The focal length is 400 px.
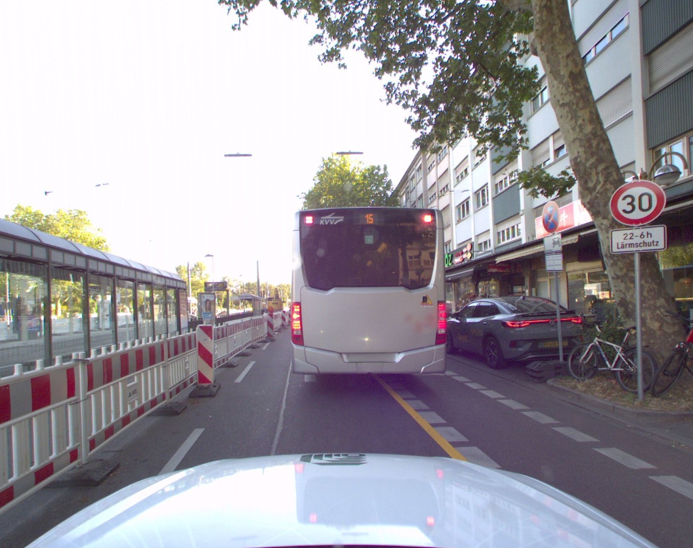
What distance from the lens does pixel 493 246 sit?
2336 cm

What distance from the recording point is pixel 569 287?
17.1 meters

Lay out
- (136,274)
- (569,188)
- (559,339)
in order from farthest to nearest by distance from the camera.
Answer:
(136,274)
(559,339)
(569,188)

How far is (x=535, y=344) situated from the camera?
27.6 ft

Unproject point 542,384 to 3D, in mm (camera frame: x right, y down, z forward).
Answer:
(3480, 1965, 7216)

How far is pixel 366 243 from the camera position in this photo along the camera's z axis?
6.49m

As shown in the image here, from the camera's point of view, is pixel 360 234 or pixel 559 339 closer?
pixel 360 234

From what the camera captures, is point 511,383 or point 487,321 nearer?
point 511,383

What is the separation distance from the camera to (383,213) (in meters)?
6.60

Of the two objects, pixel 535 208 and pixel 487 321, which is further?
pixel 535 208

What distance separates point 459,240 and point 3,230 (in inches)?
1083

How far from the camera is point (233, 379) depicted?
7788mm

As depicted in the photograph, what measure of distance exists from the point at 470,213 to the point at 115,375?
2692cm

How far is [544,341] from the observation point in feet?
27.5

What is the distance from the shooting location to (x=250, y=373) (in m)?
8.67

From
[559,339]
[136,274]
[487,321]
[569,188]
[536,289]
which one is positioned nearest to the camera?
[569,188]

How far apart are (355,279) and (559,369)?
4.31 m

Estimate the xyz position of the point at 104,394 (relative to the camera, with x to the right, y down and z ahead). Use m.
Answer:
(-2.44, 1.20, 3.85)

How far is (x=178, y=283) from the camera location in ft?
51.1

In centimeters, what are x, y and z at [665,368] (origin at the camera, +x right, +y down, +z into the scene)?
(443, 132, 574)

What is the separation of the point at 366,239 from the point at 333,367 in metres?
2.08

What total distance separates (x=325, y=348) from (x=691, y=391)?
517cm

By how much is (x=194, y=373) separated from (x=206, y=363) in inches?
10.6
